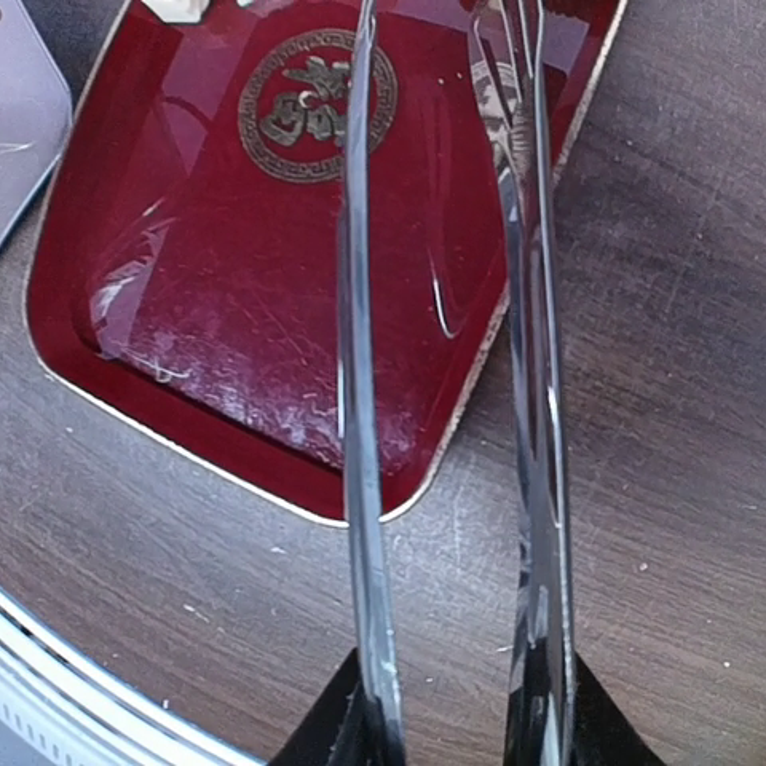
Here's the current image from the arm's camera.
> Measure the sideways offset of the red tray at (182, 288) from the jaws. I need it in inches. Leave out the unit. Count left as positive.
3.8
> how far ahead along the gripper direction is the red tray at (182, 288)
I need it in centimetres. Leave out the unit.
10.4
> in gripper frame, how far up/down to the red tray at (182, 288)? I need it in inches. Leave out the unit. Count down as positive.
-1.9
